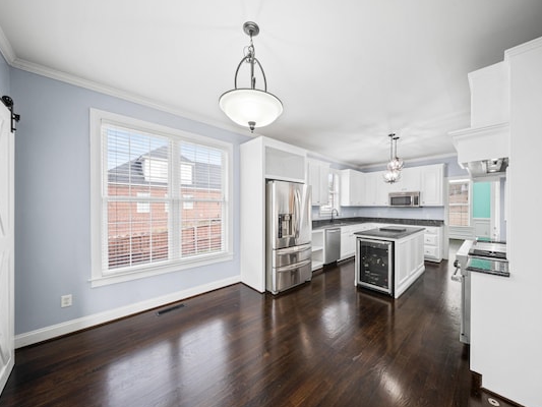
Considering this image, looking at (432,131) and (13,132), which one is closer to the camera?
(13,132)

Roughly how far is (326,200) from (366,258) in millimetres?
2211

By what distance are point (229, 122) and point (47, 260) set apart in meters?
2.80

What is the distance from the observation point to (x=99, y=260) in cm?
269

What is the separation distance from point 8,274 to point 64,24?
2107 mm

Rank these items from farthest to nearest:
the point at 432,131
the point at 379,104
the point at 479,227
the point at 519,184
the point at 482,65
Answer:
the point at 479,227
the point at 432,131
the point at 379,104
the point at 482,65
the point at 519,184

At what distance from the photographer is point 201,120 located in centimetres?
352

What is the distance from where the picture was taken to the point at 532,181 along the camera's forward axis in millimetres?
1313

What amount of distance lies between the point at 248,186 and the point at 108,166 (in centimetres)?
184

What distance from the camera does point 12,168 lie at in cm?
216

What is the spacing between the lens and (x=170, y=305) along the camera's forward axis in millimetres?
3148

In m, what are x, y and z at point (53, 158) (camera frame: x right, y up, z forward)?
(-2.22, 0.46, 2.48)

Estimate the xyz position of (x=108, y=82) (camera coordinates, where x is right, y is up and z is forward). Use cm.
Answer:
(-181, 136, 268)

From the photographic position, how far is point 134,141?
300 centimetres

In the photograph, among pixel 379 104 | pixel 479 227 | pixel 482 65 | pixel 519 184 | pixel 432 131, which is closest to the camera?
pixel 519 184

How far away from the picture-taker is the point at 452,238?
7550 millimetres

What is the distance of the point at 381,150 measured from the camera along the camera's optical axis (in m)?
5.03

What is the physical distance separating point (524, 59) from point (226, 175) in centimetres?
353

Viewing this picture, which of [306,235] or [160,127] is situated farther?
[306,235]

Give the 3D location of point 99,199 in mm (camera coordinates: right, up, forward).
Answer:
(-1960, 32, 2724)

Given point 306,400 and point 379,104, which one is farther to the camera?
point 379,104

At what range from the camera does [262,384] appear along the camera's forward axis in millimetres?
1707

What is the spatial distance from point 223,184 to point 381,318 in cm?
306
